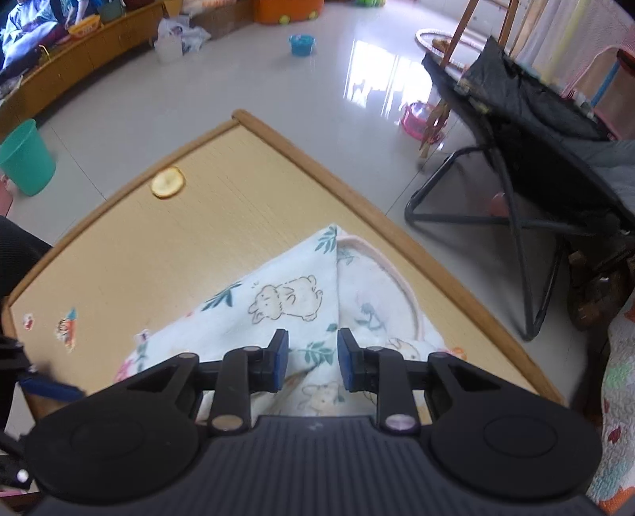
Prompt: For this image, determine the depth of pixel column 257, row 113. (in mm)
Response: Pixel column 257, row 113 sits about 1023 millimetres away.

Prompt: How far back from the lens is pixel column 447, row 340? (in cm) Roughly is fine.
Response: Close to 22 centimetres.

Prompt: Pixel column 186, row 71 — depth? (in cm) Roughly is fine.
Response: Approximately 117 centimetres.

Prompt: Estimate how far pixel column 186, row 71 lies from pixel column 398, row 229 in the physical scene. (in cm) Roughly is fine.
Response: Estimated: 152 centimetres.

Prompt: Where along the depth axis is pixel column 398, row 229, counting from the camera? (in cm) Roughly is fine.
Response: Roughly 26 centimetres.

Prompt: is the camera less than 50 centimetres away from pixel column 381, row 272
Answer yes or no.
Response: yes

